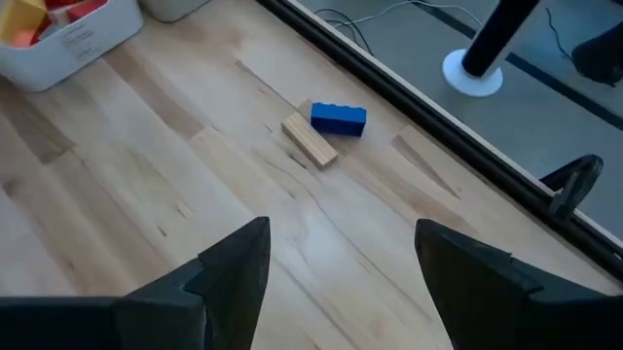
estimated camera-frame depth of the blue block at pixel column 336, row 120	36 centimeters.
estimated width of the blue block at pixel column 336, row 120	3 centimeters.
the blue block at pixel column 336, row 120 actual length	6 centimeters.
